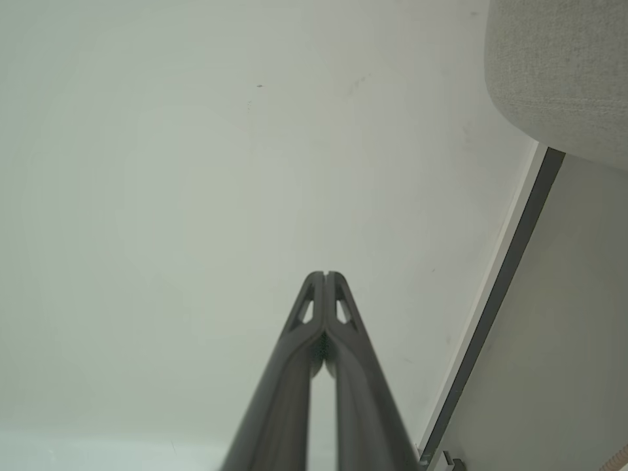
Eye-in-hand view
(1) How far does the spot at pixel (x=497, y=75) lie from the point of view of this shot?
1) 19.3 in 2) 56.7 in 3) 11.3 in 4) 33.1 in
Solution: 3)
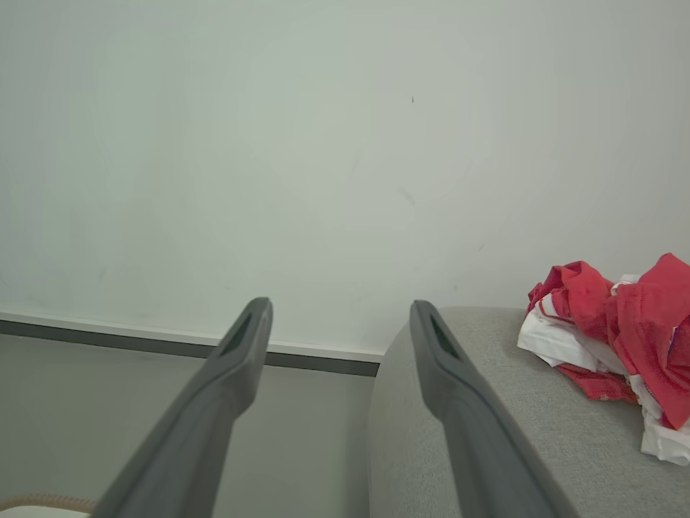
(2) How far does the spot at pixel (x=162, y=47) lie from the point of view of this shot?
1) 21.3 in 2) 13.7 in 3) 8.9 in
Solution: 1)
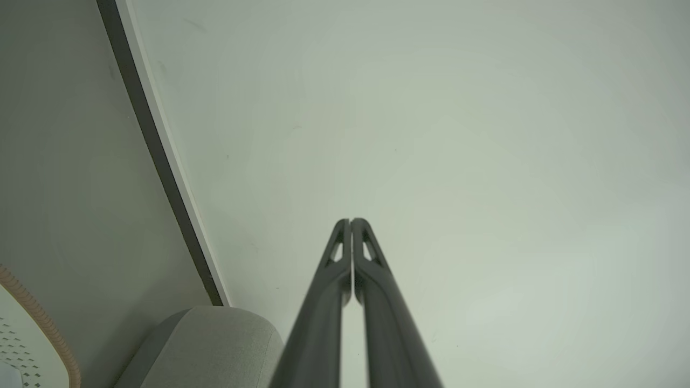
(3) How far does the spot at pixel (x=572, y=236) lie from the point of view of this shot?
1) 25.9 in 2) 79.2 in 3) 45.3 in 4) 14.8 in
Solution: 1)
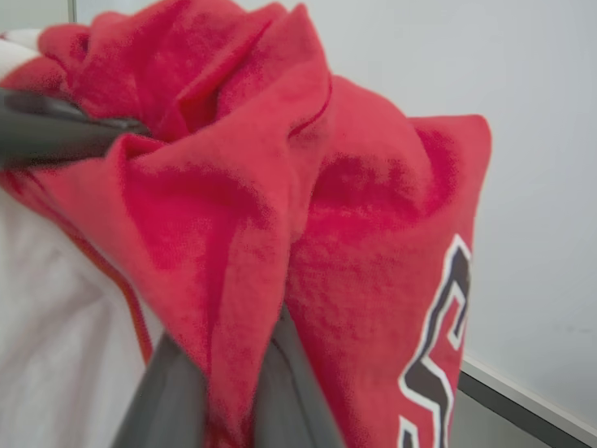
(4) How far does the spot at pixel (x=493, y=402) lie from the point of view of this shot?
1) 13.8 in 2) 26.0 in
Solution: 2)
